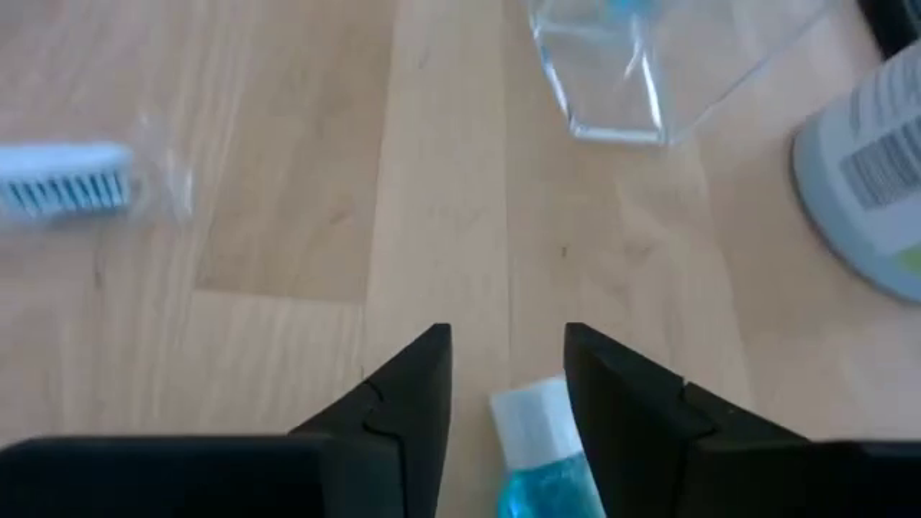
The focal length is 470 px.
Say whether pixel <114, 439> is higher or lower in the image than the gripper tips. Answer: lower
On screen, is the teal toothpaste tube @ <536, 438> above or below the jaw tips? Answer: below
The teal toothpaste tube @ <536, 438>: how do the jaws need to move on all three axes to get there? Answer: 0.9cm right, then 3.3cm down, then 0.5cm forward
